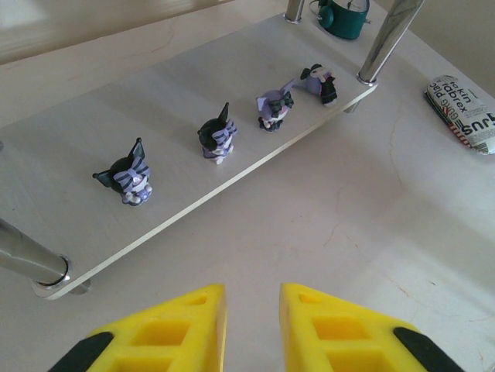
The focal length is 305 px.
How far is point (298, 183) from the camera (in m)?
0.426
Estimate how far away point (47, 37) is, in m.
0.474
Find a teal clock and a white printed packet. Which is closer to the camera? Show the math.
Teal clock: pixel (344, 15), depth ≈ 55.5 cm
White printed packet: pixel (459, 112), depth ≈ 49.6 cm
Compare the depths: 49.6 < 55.5
Answer: white printed packet
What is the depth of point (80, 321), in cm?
31.2
